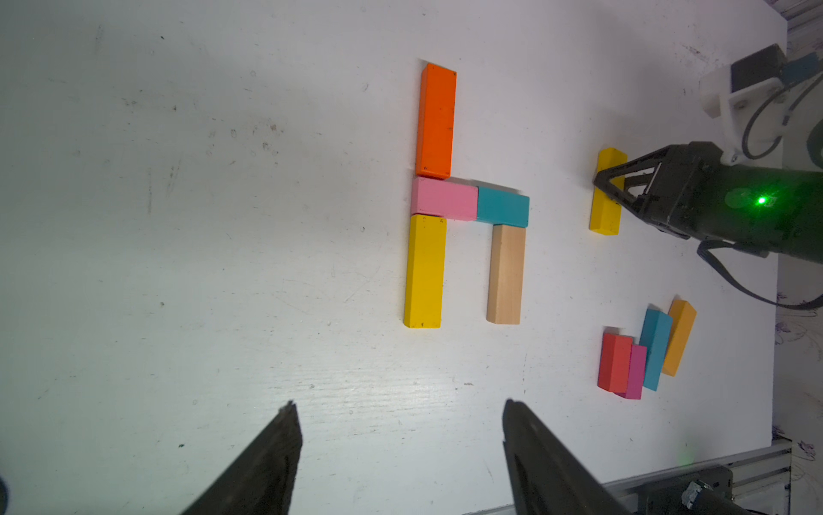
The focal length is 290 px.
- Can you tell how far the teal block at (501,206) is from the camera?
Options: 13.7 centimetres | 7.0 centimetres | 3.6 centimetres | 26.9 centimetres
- 26.9 centimetres
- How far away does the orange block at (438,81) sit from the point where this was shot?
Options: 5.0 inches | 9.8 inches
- 9.8 inches
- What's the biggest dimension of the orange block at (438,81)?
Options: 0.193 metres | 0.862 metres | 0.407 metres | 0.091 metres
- 0.091 metres
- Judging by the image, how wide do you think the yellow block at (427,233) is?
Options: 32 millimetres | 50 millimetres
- 32 millimetres
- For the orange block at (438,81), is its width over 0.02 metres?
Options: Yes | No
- Yes
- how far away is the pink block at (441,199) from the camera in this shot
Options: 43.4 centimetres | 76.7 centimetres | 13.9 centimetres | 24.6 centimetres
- 24.6 centimetres
